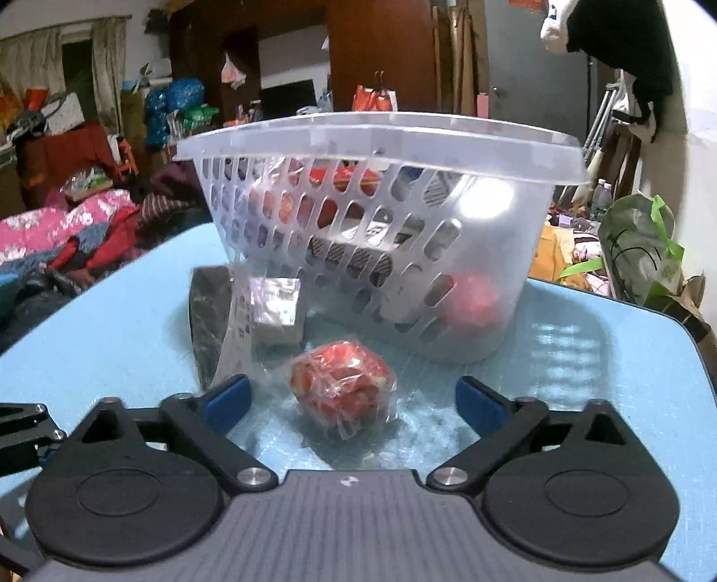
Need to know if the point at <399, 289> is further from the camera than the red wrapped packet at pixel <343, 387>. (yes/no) yes
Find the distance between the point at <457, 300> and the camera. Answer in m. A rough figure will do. about 0.17 meters
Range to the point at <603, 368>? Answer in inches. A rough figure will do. about 7 inches
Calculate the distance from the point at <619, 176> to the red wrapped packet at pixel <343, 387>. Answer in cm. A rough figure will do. about 152 centimeters
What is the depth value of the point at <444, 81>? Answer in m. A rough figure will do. about 1.90 meters
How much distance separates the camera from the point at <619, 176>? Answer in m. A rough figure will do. about 1.01 meters
